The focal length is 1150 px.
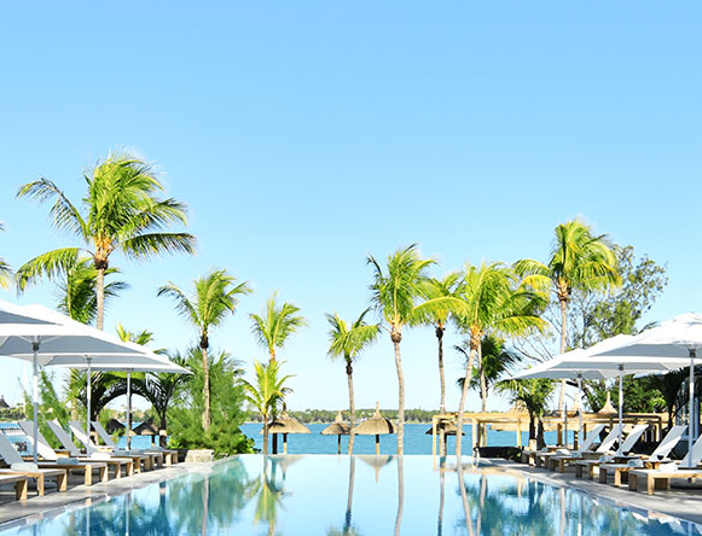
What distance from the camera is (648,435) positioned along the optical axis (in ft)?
90.2

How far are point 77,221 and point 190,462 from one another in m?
6.18

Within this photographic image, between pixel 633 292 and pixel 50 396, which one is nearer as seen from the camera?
pixel 50 396

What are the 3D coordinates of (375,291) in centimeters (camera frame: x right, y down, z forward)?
(75, 75, 3625)

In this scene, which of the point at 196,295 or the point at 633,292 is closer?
the point at 196,295

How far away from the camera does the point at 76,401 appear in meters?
32.1

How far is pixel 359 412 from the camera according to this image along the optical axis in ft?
131

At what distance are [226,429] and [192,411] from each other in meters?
0.97

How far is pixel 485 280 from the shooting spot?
33094mm

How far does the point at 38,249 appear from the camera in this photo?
91.4 ft

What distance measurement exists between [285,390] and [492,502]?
720 inches

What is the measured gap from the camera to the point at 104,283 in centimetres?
2565

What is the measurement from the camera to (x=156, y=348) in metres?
33.4

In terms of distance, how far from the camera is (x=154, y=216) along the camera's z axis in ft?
86.4

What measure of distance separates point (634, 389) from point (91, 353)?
18.5 m

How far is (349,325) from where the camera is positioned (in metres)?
37.1

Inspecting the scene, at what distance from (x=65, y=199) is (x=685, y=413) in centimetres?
1629

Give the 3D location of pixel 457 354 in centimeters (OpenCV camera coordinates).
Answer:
(337, 275, 3663)

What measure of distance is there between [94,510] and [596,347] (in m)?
9.65

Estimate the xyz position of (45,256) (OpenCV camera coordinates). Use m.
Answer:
(-7.07, -0.26, 26.38)
